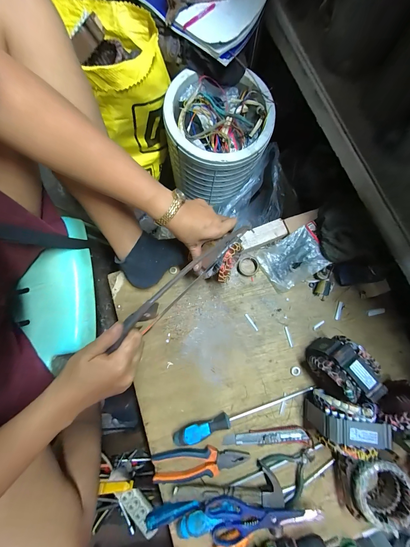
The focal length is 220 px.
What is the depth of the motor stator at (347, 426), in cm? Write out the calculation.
Edges: (303, 402), (392, 447)
True span: about 18.5 cm
Span in the image = sqrt((392 - 303)^2 + (447 - 402)^2) = 100 px
Distance from the camera = focal length * true span / span in the image = 220 * 18.5 / 100 = 40.7 cm
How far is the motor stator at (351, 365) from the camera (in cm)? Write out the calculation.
Edges: (313, 340), (383, 396)
True span: about 17.2 cm
Span in the image = sqrt((383 - 313)^2 + (396 - 340)^2) = 90 px
Distance from the camera = focal length * true span / span in the image = 220 * 17.2 / 90 = 42.0 cm
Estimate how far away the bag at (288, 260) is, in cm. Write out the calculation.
Edges: (263, 272), (318, 243)
True span: about 13.9 cm
Span in the image = sqrt((318 - 263)^2 + (272 - 243)^2) = 62 px
Distance from the camera = focal length * true span / span in the image = 220 * 13.9 / 62 = 49.3 cm
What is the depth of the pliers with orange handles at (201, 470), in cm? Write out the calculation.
Edges: (155, 471), (248, 458)
True span: about 18.4 cm
Span in the image = sqrt((248 - 155)^2 + (471 - 458)^2) = 94 px
Distance from the camera = focal length * true span / span in the image = 220 * 18.4 / 94 = 43.1 cm
